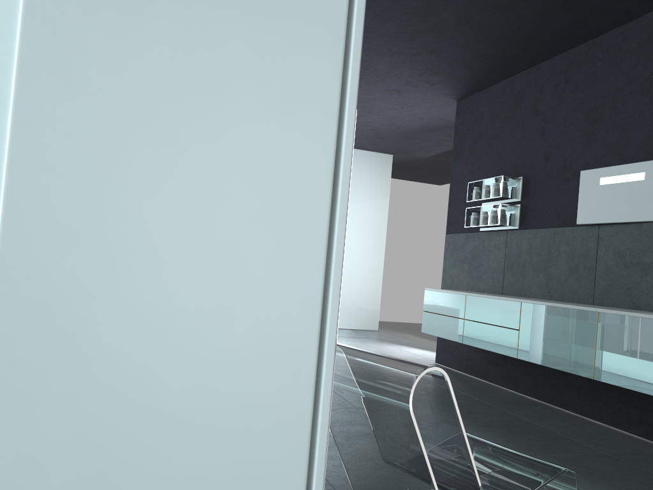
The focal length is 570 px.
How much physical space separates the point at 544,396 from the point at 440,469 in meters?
3.96

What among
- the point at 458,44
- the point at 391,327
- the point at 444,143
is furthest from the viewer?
the point at 391,327

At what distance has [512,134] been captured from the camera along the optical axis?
6.90m

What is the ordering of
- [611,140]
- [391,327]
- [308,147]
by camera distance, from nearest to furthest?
1. [308,147]
2. [611,140]
3. [391,327]

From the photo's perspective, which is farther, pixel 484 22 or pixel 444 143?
pixel 444 143

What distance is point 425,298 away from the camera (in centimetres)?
706

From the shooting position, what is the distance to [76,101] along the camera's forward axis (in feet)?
2.06

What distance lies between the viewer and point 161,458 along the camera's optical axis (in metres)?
0.66

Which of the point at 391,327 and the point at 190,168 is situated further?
the point at 391,327

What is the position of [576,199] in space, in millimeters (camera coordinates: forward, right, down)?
(5803, 2562, -594)

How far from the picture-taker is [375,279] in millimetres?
11992

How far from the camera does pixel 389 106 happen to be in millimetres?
8682

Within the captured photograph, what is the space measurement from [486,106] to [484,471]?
5.76 metres

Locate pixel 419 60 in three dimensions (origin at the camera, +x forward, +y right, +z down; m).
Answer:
(6.75, 1.11, -2.35)

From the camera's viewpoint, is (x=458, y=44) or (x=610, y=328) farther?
(x=458, y=44)

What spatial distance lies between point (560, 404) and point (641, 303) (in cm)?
142

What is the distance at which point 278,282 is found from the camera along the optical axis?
2.31 ft

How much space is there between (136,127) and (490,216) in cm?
653

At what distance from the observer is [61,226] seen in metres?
0.62

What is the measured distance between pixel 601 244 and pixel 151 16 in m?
5.54

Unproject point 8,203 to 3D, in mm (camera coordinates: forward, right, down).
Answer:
(606, -341, -58)

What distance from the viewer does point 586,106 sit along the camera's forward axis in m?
5.78

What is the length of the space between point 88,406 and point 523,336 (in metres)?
5.11
